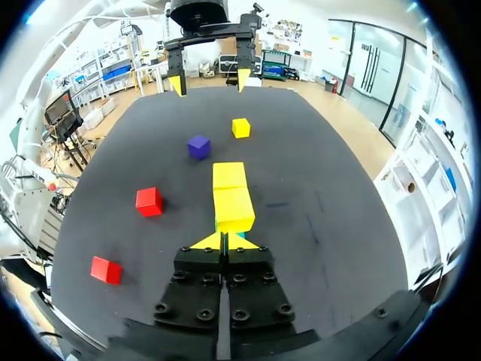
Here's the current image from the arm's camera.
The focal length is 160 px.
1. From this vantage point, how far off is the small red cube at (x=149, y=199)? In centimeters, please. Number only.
19.6
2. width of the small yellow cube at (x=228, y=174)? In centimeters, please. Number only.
3.0
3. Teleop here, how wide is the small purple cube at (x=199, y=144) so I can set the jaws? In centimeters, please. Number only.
4.0
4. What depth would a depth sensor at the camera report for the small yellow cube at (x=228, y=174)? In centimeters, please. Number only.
14.7
